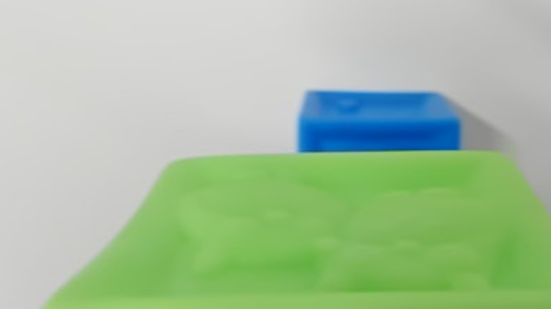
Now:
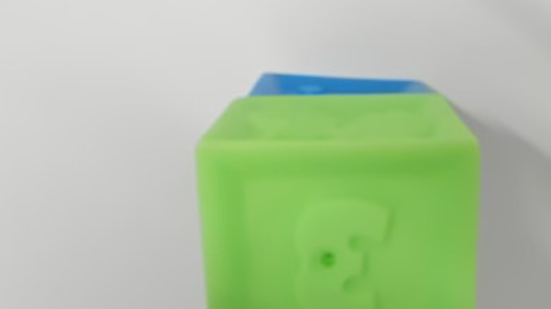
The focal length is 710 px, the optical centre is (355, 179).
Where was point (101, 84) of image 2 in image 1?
[171, 105]
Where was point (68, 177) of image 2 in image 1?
[143, 184]
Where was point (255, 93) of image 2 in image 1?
[304, 110]
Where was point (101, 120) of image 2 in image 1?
[171, 135]
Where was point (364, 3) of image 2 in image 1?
[389, 30]
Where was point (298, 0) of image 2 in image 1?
[334, 30]
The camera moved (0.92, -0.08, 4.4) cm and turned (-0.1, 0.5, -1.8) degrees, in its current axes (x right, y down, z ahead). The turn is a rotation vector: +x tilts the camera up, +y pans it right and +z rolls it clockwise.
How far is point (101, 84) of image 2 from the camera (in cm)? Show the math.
In image 1: (171, 105)
Lens distortion: small
With the camera's turn undone = (171, 105) rotated by (0.1, -0.5, 1.8) degrees = (167, 98)
Parallax in x = 167 - 101 = 66 px
Pixels from centre = 167 - 355 = -188 px
Depth = (focal length × move right - pixels from centre × move ahead) / parallax = (710 × 0.92 - (-188) × 4.4) / 66 = (653.2 - (-827.2)) / 66 = 1480.4 / 66 = 22.4 cm
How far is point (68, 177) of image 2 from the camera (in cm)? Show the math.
In image 1: (143, 184)
Lens distortion: small
With the camera's turn undone = (143, 184) rotated by (0.1, -0.5, 1.8) degrees = (136, 176)
Parallax in x = 136 - 68 = 68 px
Pixels from centre = 136 - 355 = -219 px
Depth = (focal length × move right - pixels from centre × move ahead) / parallax = (710 × 0.92 - (-219) × 4.4) / 68 = (653.2 - (-963.6)) / 68 = 1616.8 / 68 = 23.8 cm
